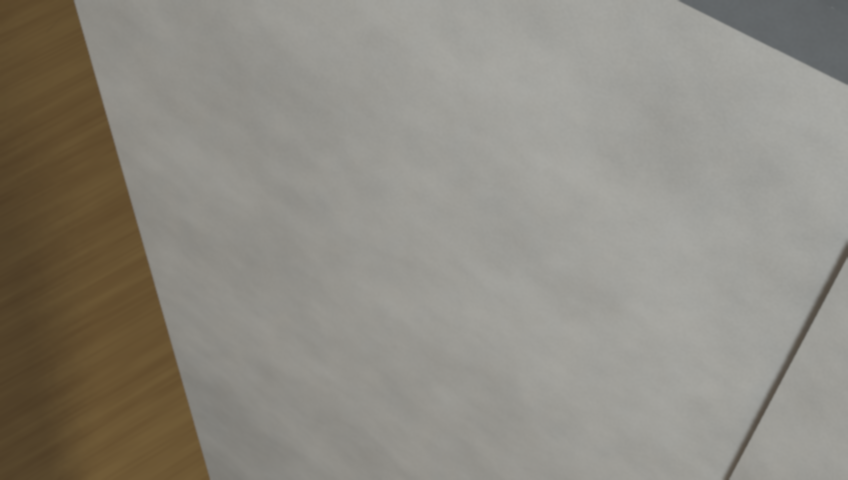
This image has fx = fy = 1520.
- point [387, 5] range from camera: 42 cm.
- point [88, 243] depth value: 109 cm.
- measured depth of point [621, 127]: 40 cm.
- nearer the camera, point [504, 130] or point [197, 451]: Point [504, 130].
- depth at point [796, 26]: 34 cm.
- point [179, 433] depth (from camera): 102 cm.
